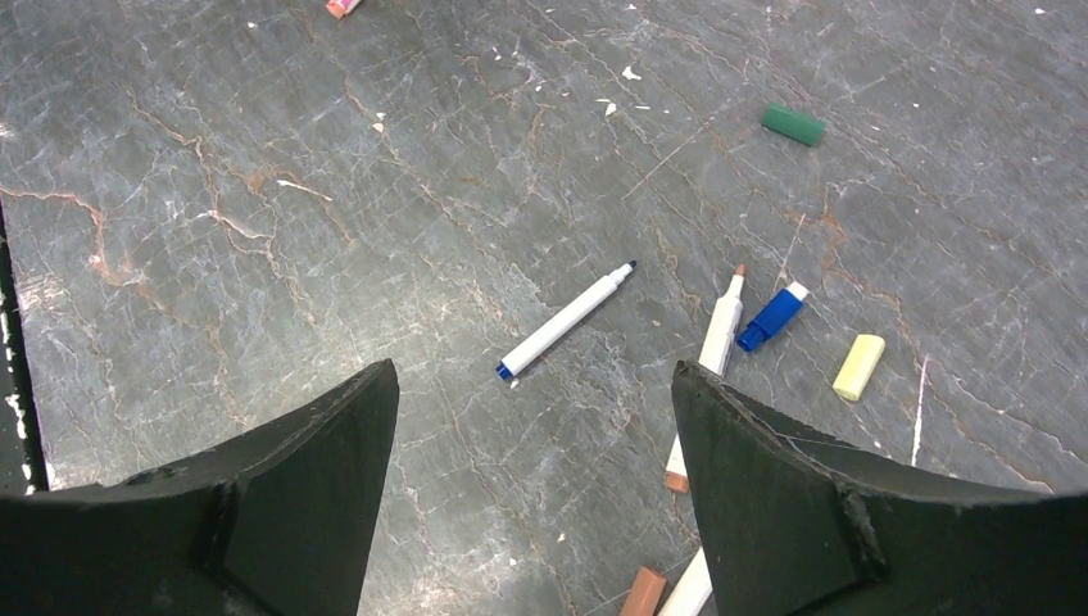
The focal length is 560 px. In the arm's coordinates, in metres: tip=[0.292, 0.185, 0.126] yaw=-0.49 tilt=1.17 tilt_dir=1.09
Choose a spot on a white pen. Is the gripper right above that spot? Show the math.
White pen: at (518, 358)
Going straight down, the gripper lands at: (540, 414)
Gap right in the picture ≈ -0.010 m
Gap up in the picture ≈ 0.025 m
Picture right, in the arm's axes = (cos(yaw), sin(yaw)) = (cos(-0.49), sin(-0.49)) = (0.882, -0.471)
Picture up, in the arm's axes = (-sin(yaw), cos(yaw)) = (0.471, 0.882)
Move = gap right × picture right + gap up × picture up = -0.010 × (0.882, -0.471) + 0.025 × (0.471, 0.882) = (0.003, 0.027) m
Goal = tip + move = (0.292, 0.185) + (0.003, 0.027) = (0.295, 0.212) m
Distance to move = √(0.003² + 0.027²) = 0.027 m
Lined up (within 0.02 m)? 0.027 ≥ 0.02, so no
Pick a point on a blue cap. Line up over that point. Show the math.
Blue cap: at (765, 326)
Going straight down, the gripper lands at: (540, 414)
Gap right in the picture ≈ 0.104 m
Gap up in the picture ≈ 0.039 m
Picture right, in the arm's axes = (cos(yaw), sin(yaw)) = (cos(-0.49), sin(-0.49)) = (0.882, -0.471)
Picture up, in the arm's axes = (-sin(yaw), cos(yaw)) = (0.471, 0.882)
Move = gap right × picture right + gap up × picture up = 0.104 × (0.882, -0.471) + 0.039 × (0.471, 0.882) = (0.110, -0.015) m
Goal = tip + move = (0.292, 0.185) + (0.110, -0.015) = (0.402, 0.170) m
Distance to move = √(0.110² + (-0.015)²) = 0.111 m
Lined up before moving (within 0.02 m)? 0.111 ≥ 0.02, so no
